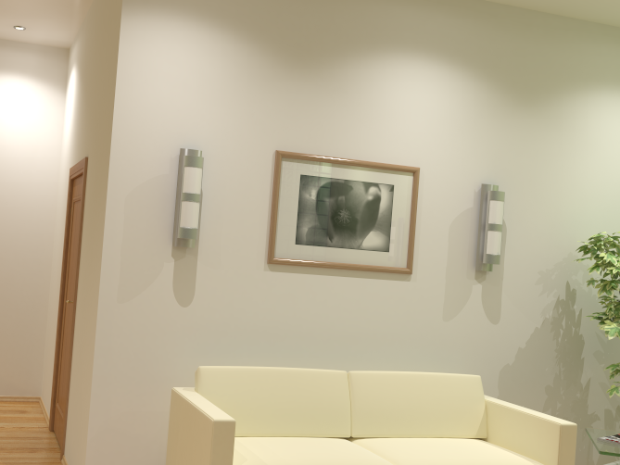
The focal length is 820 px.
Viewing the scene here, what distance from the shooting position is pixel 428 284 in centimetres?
546

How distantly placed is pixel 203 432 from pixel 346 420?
1115 millimetres

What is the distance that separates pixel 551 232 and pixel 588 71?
1172 millimetres

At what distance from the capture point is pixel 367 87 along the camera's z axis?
17.4ft

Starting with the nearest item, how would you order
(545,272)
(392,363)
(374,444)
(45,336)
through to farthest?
(374,444)
(392,363)
(545,272)
(45,336)

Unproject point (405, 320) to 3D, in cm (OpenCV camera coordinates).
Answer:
(62, 57, 540)

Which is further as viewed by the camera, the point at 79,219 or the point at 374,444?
the point at 79,219

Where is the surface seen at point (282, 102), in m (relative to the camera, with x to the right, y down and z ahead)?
(-0.17, -0.80, 5.08)

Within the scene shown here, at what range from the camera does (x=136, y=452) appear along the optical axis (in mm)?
4717

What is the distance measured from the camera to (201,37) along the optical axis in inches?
192

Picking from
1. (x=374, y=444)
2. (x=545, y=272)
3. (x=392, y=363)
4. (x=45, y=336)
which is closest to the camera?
(x=374, y=444)

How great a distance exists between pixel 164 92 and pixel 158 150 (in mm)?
347

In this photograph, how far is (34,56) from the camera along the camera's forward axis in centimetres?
754

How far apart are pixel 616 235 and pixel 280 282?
101 inches

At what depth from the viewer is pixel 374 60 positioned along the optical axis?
5317 mm

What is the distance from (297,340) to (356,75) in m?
1.72

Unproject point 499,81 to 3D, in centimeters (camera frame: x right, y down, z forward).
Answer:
(128, -102, 568)

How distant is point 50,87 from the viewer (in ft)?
24.9

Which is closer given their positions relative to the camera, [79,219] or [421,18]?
[421,18]

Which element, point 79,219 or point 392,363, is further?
point 79,219

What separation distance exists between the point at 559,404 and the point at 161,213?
3.10 meters

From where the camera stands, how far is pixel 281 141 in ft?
16.6

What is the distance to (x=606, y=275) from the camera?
226 inches
